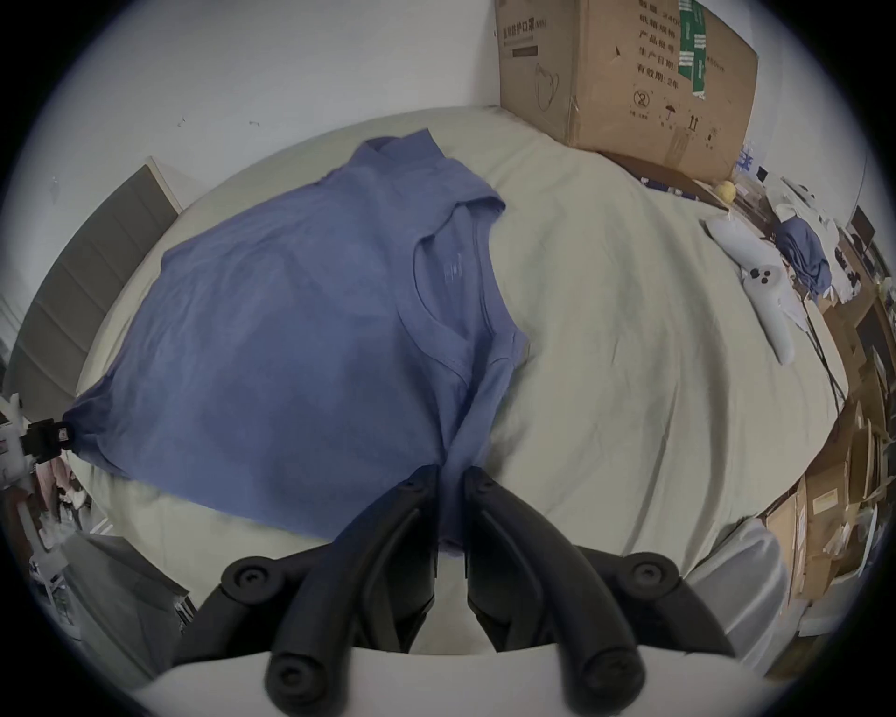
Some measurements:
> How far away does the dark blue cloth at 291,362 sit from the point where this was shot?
roughly 16.8 cm
